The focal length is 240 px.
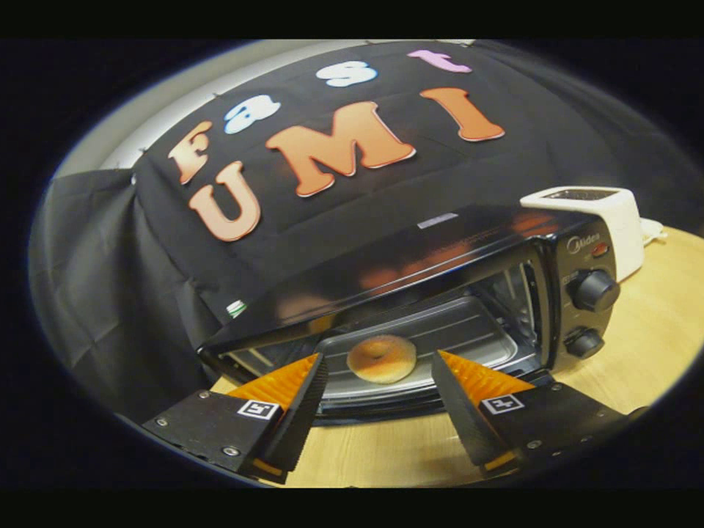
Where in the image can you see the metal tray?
(473, 337)

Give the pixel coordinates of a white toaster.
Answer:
(598,209)

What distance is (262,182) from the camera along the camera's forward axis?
0.70m

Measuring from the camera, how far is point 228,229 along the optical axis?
0.77 metres

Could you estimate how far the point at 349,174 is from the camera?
0.64 meters

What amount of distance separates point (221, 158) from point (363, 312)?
86.7 cm

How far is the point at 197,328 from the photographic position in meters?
0.82

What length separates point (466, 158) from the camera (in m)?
0.57

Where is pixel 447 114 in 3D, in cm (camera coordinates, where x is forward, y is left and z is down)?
(52.7, -26.2, -51.1)

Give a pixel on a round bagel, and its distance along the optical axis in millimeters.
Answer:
[380, 344], 255 millimeters

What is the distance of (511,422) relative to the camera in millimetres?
47

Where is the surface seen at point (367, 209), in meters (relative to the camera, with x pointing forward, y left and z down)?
(0.670, -0.043, -0.180)

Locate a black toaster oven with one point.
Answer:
(413, 257)

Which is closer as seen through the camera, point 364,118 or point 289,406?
point 289,406

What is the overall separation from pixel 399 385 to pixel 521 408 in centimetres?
18.0

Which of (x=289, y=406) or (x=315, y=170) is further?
(x=315, y=170)

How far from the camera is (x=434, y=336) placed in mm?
268

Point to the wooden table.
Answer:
(670, 316)

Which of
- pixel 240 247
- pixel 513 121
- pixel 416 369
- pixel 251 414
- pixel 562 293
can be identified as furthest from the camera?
pixel 240 247

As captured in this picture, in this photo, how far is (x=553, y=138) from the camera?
1.500 feet

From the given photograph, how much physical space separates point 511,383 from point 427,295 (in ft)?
0.27

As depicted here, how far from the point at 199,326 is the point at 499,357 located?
1044 mm
